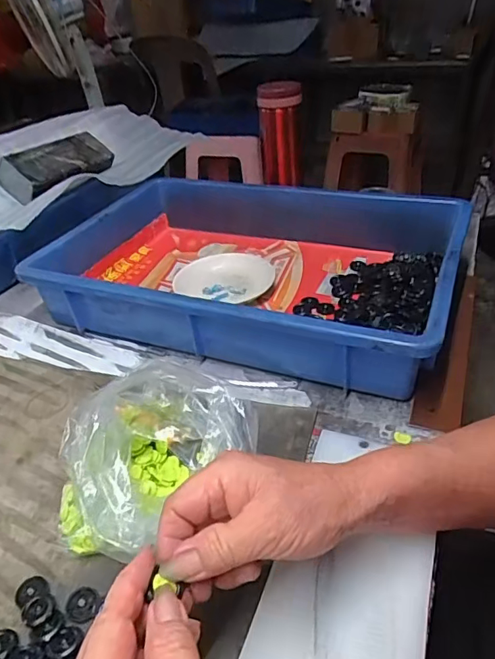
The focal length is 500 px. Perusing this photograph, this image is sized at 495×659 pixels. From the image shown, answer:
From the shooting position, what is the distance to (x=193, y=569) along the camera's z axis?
248mm

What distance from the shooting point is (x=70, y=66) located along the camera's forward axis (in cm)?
165.2

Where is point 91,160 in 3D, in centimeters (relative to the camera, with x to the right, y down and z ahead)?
(-22.0, -23.8, 70.3)

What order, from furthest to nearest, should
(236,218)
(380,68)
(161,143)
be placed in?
(380,68), (161,143), (236,218)

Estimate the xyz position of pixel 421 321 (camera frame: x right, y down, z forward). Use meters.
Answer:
(0.167, -0.007, 0.477)

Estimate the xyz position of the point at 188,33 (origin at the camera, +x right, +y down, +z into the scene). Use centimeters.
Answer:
(-22.9, -114.9, 193.6)

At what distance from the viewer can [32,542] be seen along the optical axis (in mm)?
351

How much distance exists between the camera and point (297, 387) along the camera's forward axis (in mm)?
457

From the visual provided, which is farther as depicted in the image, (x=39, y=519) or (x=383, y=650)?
(x=39, y=519)

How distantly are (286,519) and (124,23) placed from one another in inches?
85.50

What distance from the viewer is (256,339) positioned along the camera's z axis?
0.450 metres

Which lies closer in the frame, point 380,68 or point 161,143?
point 161,143

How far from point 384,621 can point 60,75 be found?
1890mm

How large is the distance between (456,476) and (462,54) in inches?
66.79

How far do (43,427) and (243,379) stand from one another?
18.5 centimetres

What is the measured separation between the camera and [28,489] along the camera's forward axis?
0.386 meters

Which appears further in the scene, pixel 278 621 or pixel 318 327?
pixel 318 327

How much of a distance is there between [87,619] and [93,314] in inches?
11.75

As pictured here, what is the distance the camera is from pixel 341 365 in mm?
417

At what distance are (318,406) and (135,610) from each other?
247 millimetres

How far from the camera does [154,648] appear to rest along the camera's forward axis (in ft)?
0.693

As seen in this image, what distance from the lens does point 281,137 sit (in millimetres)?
679

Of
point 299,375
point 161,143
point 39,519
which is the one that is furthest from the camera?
point 161,143
